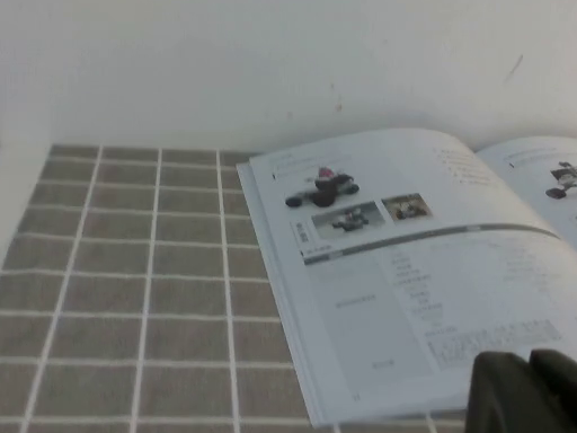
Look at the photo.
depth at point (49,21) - 51 centimeters
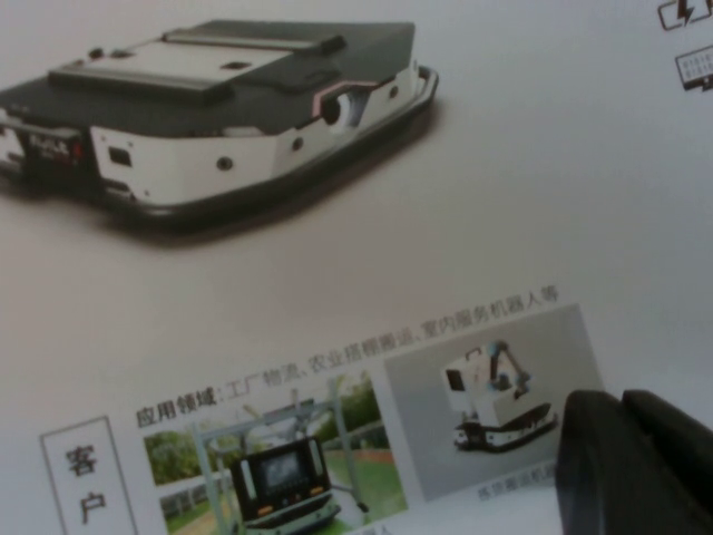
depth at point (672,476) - 8 centimeters
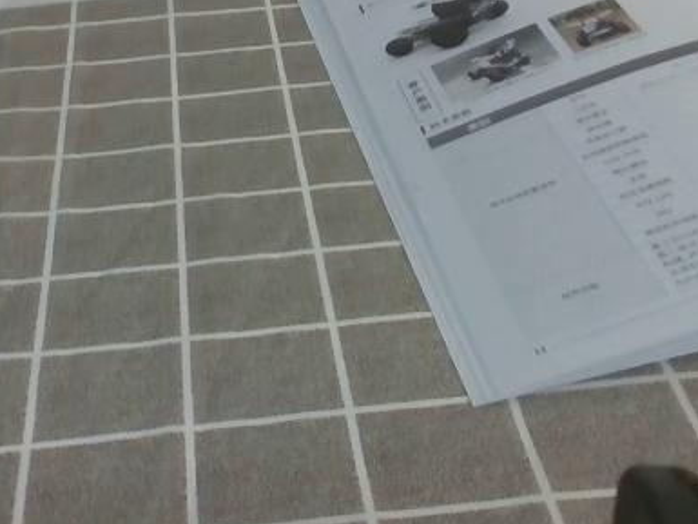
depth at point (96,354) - 36 centimeters
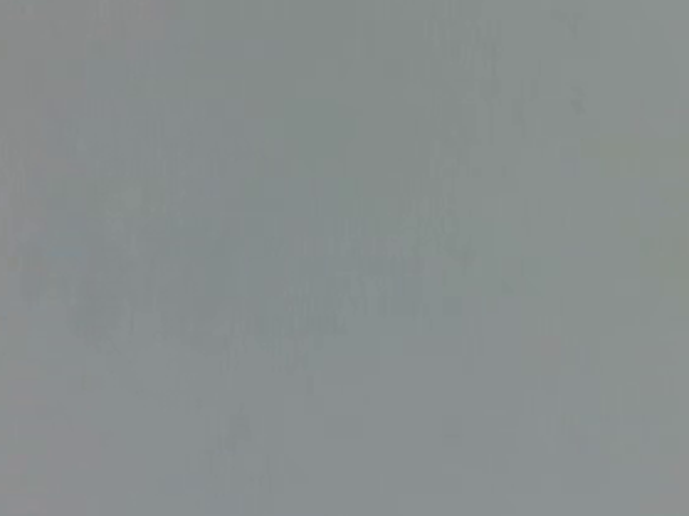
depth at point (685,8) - 34 centimeters
